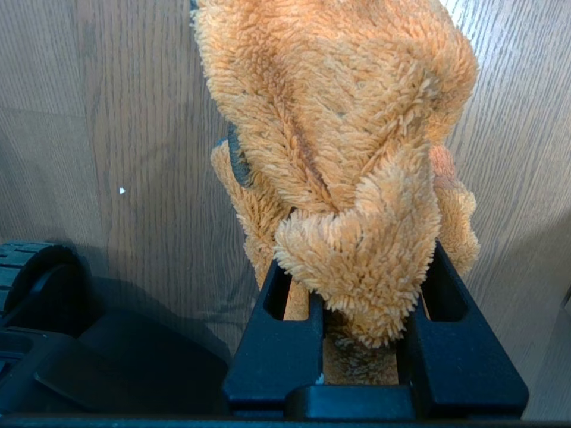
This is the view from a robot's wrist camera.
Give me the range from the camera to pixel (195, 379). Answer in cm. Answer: 45.7
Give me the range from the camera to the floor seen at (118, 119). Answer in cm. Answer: 43.5
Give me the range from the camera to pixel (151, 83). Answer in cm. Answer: 41.5
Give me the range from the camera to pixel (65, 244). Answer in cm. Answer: 51.1
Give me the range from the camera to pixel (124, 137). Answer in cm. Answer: 44.4
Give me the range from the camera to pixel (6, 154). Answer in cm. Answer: 46.7
